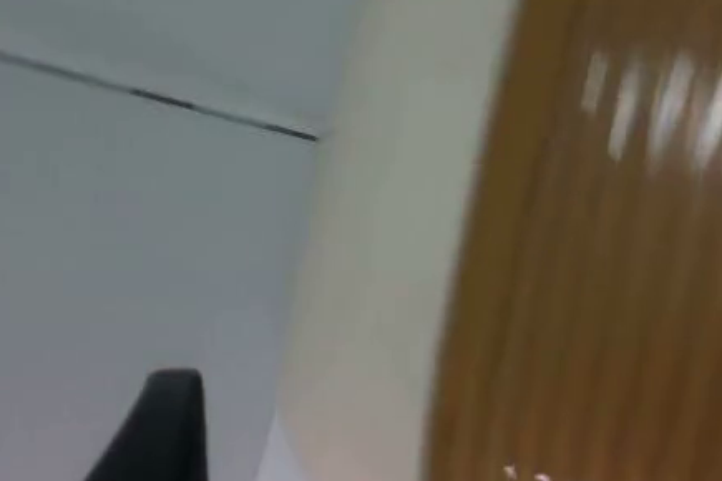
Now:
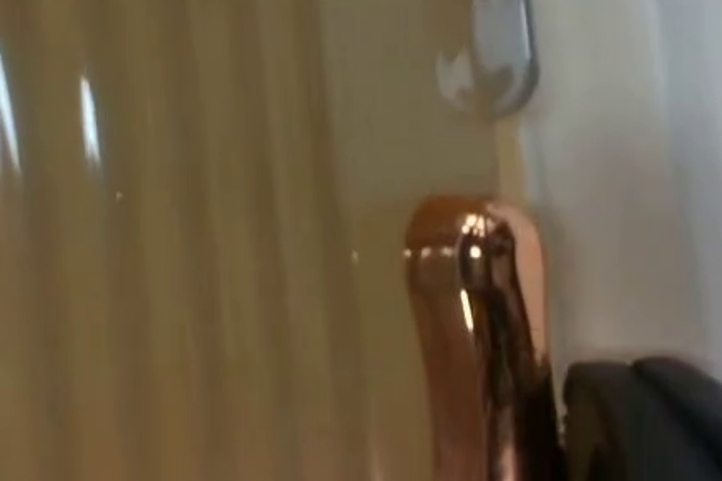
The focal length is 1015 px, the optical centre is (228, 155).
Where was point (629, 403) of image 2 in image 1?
on the gripper
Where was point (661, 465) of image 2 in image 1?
on the gripper
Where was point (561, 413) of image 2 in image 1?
on the gripper
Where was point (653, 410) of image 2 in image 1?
on the gripper
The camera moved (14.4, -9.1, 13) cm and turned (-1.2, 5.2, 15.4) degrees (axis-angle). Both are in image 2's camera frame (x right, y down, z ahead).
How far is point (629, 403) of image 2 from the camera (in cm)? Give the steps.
Match in image 1: it moves with the camera, so can't triangulate
Depth by eye ≈ 10.4 cm
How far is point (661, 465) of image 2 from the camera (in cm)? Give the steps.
Match in image 1: it moves with the camera, so can't triangulate
Depth by eye ≈ 9.1 cm
